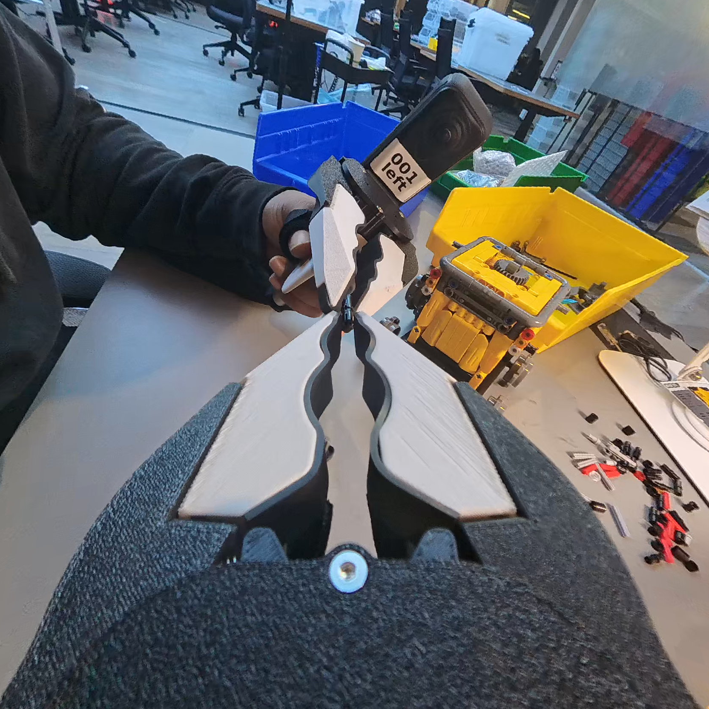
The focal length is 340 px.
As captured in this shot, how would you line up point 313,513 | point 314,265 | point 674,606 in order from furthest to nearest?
point 674,606, point 314,265, point 313,513

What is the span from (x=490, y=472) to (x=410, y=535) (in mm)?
22

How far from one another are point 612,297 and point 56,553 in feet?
1.543

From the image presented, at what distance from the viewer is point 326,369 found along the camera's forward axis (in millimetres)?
102

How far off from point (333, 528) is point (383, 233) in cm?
19.0

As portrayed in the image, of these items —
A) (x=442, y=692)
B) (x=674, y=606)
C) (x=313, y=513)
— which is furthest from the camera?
(x=674, y=606)

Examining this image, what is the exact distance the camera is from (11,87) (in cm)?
23.5

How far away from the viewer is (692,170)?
11.793ft

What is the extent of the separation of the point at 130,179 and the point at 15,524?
0.269 metres

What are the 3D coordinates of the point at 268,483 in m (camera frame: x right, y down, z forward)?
(-0.017, 0.026, 0.069)

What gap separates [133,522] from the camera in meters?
0.062

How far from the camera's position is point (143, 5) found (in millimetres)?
4571

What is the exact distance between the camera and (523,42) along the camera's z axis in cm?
322.0

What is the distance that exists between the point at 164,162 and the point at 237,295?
0.133m

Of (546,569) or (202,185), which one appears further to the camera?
(202,185)

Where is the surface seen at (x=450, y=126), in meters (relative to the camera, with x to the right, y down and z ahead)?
(0.061, -0.145, 0.216)

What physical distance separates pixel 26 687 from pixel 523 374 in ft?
1.121

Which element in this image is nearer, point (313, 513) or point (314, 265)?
point (313, 513)

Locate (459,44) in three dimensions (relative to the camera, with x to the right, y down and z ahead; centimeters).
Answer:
(113.7, -337.8, 367.4)

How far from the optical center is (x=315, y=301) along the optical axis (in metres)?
0.253

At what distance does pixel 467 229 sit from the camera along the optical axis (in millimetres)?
483

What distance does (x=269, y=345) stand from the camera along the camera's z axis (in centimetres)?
30.3

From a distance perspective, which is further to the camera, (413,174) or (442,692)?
(413,174)
